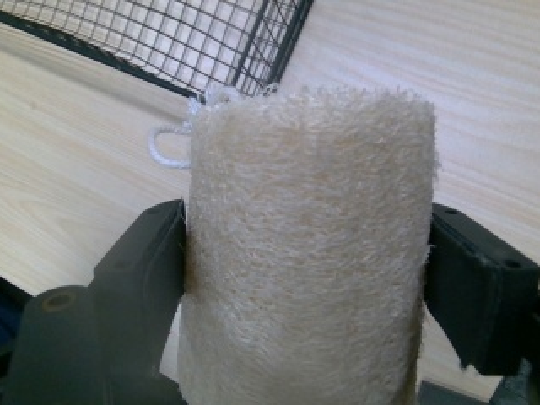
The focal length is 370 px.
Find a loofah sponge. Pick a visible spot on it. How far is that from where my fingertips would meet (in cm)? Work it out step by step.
Where the fingertips would meet: pixel (293, 230), depth ~ 11.2 cm
Loofah sponge: pixel (313, 159), depth ~ 6.6 cm
Ahead = object depth - fingertip depth = 6.6 - 11.2 = -4.6 cm
Right of the fingertips ~ 0.0 cm
Down from the fingertips ~ -1.6 cm
Distance = sqrt(ahead**2 + right**2 + down**2) = sqrt((-4.6)**2 + 0.0**2 + (-1.6)**2) = 4.9 cm
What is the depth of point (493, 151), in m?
0.22
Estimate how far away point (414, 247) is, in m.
0.08
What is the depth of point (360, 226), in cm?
7.0
